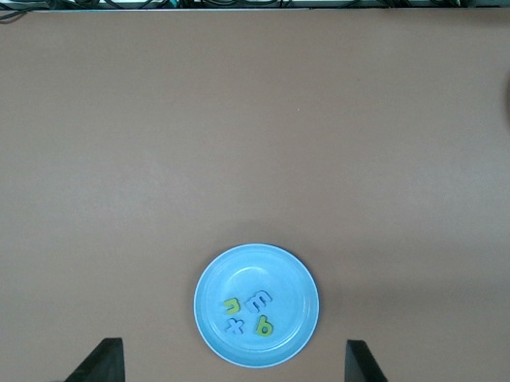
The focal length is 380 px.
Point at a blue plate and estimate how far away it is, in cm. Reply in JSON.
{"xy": [256, 293], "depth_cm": 61.9}
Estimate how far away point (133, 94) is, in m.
0.625
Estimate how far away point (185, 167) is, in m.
0.625
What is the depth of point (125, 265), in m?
0.625
